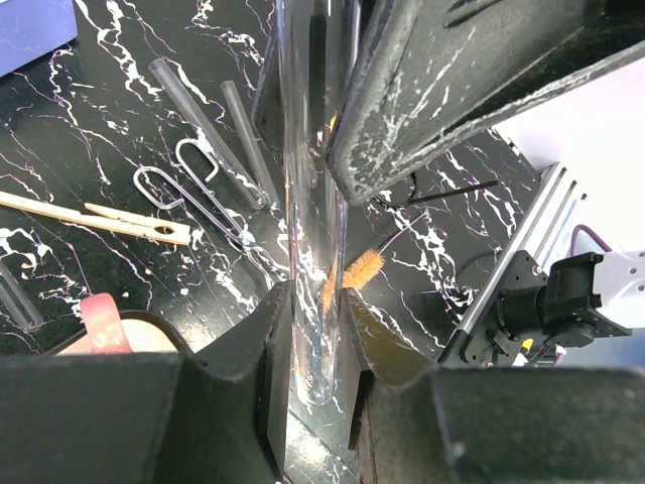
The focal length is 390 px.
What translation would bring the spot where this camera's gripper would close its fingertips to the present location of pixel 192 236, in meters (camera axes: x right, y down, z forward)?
(-0.123, -0.028, 0.227)

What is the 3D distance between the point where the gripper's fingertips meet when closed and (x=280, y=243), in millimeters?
268

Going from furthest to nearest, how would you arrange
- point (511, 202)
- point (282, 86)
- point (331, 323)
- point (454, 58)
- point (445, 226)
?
point (511, 202) > point (445, 226) > point (331, 323) > point (282, 86) > point (454, 58)

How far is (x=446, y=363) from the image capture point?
18.25 inches

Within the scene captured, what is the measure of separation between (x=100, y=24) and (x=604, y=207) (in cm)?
78.5

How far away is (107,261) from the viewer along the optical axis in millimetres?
340

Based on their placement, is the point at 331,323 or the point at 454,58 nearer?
the point at 454,58

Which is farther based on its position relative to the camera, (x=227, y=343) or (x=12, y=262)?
(x=12, y=262)

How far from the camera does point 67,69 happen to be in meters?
0.364

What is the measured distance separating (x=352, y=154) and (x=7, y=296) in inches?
13.65

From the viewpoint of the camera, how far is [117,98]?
37.8 centimetres

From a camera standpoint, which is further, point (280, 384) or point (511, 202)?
point (511, 202)

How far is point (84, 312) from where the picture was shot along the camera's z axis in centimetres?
22.8

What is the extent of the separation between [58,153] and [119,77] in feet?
0.325

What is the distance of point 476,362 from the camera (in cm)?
47.2

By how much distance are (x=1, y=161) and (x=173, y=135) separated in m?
0.142

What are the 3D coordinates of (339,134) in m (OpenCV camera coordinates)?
(0.003, -0.021, 0.074)

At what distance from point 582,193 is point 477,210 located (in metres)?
0.263

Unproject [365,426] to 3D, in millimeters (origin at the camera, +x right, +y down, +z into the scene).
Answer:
(8, 33, 72)

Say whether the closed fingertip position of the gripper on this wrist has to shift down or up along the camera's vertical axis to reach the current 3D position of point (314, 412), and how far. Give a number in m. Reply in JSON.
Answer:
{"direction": "down", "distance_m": 0.145}

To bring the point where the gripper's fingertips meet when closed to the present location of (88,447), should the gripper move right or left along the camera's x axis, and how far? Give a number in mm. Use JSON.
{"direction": "left", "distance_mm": 16}

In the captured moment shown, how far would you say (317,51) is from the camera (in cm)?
9.0

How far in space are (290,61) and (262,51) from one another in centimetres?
42.0

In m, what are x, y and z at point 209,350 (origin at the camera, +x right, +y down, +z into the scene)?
(-0.025, 0.023, 0.085)

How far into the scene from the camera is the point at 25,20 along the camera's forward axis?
314 millimetres

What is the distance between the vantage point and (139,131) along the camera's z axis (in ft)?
1.244

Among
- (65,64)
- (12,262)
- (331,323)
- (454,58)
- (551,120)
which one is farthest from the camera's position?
(551,120)
